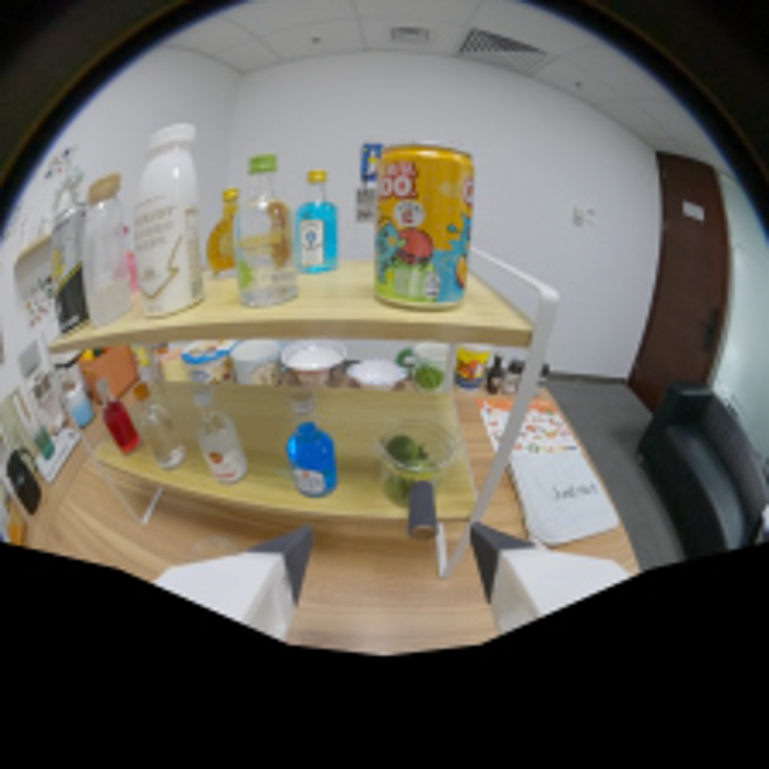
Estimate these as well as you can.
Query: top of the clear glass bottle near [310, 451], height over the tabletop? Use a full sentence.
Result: Measured up from the tabletop, the highest point of the clear glass bottle near [310, 451] is at 0.254 metres.
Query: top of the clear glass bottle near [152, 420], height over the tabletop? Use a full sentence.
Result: Measured up from the tabletop, the highest point of the clear glass bottle near [152, 420] is at 0.251 metres.
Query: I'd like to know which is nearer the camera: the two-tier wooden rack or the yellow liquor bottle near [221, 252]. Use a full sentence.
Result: When the two-tier wooden rack and the yellow liquor bottle near [221, 252] are compared by distance to the camera, the closer is the two-tier wooden rack.
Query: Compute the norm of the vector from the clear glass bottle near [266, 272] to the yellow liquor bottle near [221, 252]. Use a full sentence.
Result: The actual distance between the clear glass bottle near [266, 272] and the yellow liquor bottle near [221, 252] is close to 0.144 metres.
